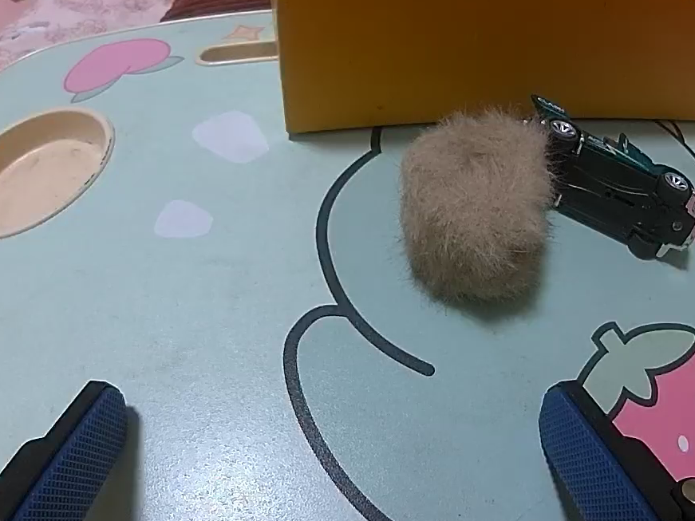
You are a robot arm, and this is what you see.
- the orange box near 599,21 depth: 14.2 cm
- object width the fuzzy ball: 3.9 cm
